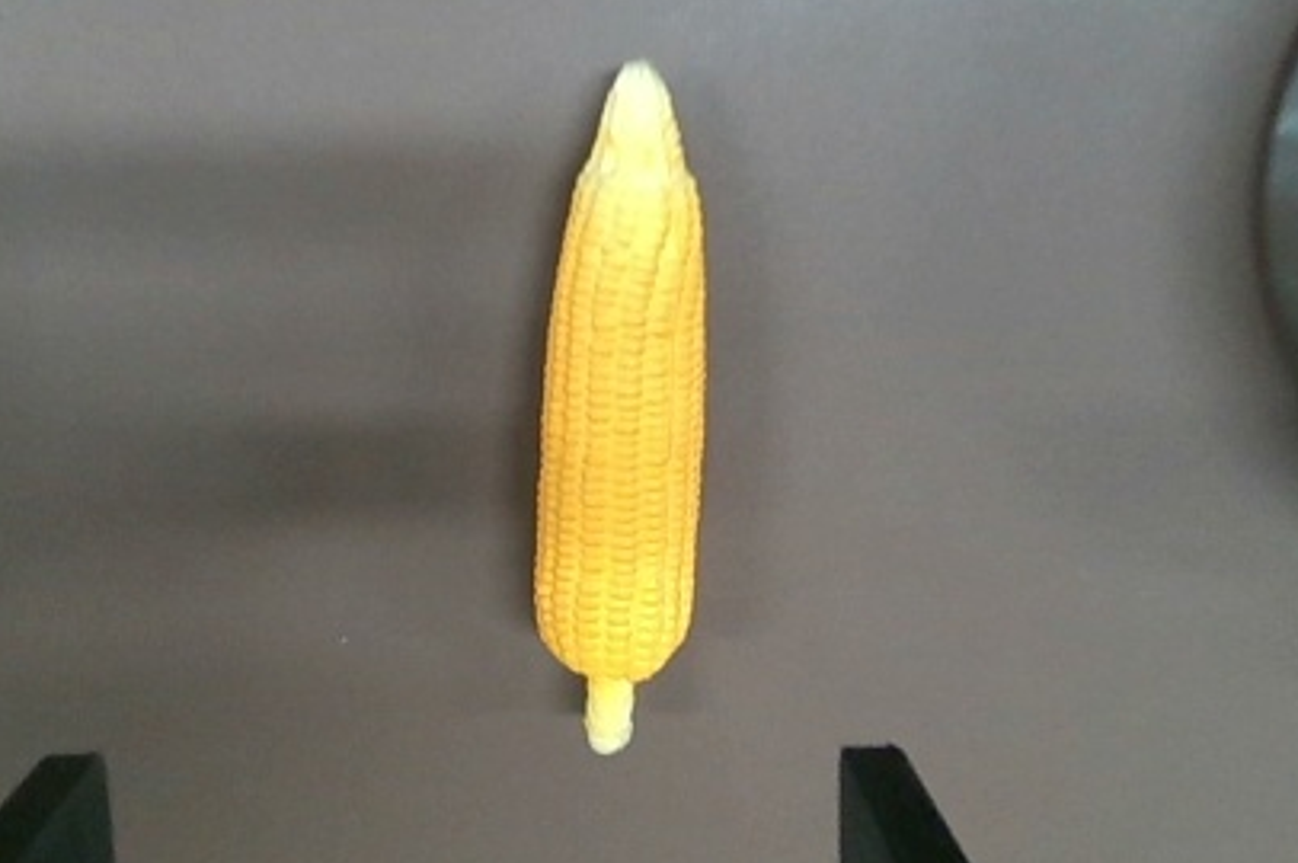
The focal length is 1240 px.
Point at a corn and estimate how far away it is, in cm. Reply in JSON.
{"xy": [621, 423], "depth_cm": 33.7}
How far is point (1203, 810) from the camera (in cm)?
40.5
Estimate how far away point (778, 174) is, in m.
0.362
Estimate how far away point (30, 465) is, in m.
0.387
